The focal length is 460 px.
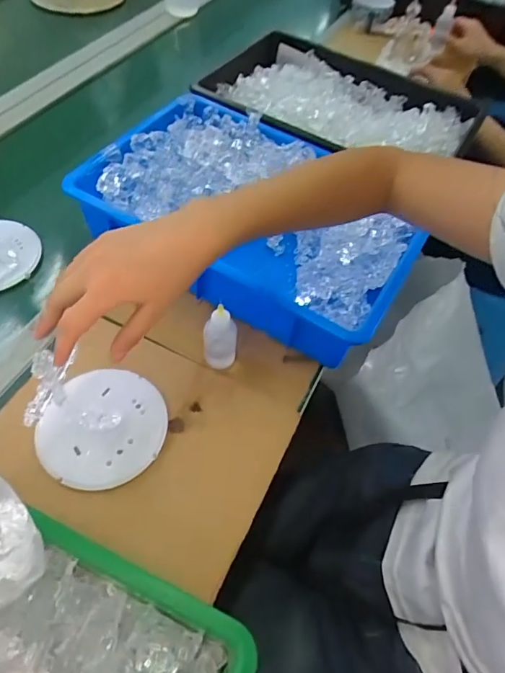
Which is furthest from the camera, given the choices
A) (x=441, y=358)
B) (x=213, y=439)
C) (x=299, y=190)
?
(x=441, y=358)

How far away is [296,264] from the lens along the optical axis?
0.628 m

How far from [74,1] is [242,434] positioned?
117.0cm

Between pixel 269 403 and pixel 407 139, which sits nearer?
pixel 269 403

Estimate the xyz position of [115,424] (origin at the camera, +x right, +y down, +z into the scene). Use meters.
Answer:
(-0.140, 0.090, 0.472)

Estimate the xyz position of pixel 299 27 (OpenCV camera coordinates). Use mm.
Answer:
(146, -958, 1419)

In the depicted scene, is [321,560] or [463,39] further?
[463,39]

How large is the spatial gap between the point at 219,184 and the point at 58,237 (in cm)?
45.5

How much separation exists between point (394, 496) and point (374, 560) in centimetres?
7.4

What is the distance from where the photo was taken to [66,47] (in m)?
1.145

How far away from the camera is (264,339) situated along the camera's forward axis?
1.850 feet

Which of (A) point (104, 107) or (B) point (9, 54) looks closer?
(B) point (9, 54)

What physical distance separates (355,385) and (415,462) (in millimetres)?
271

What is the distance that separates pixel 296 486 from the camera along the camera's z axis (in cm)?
60.0

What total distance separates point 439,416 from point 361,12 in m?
0.884

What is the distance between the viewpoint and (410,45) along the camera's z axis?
2.896 ft

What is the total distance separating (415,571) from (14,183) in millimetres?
851

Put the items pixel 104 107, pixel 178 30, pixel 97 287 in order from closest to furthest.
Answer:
pixel 97 287, pixel 178 30, pixel 104 107

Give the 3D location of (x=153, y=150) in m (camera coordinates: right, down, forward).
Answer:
(-0.136, -0.255, 0.631)

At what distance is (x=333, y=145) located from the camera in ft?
2.156

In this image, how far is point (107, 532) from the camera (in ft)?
1.428

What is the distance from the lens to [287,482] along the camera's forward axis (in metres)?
0.611

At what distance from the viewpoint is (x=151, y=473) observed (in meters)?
0.466
